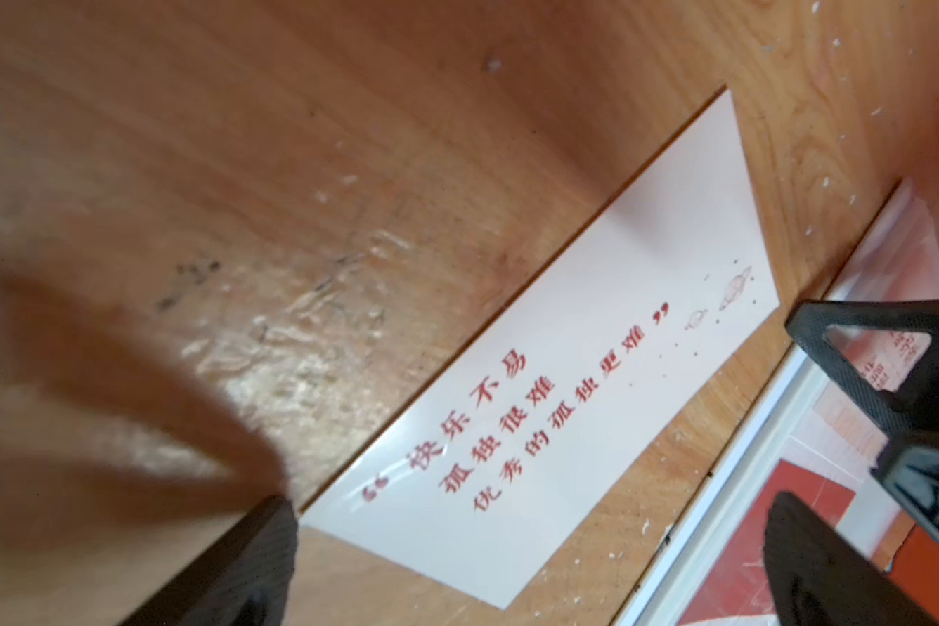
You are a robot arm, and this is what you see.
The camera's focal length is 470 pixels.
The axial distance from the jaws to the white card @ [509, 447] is 3 cm.
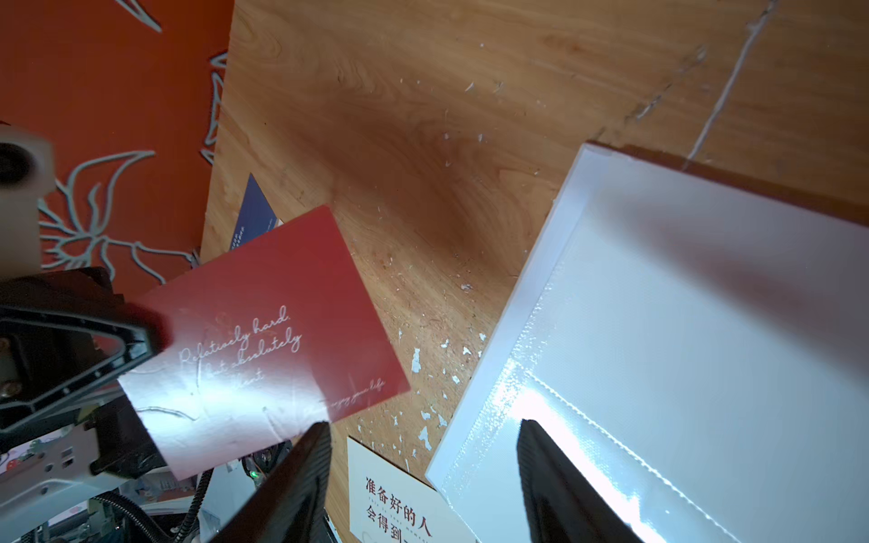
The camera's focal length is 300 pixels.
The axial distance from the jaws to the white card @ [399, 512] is 8 cm.
